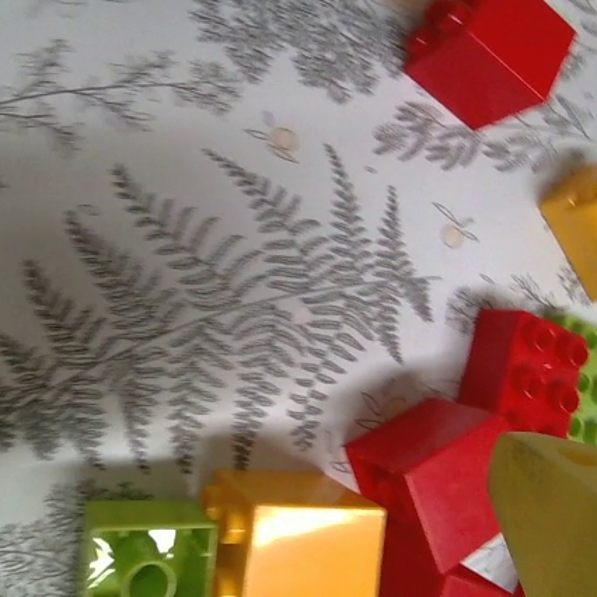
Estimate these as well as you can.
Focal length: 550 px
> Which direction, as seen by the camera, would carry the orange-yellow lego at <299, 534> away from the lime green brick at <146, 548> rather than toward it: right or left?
Right.
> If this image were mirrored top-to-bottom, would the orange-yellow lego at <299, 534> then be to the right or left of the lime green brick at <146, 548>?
Right.
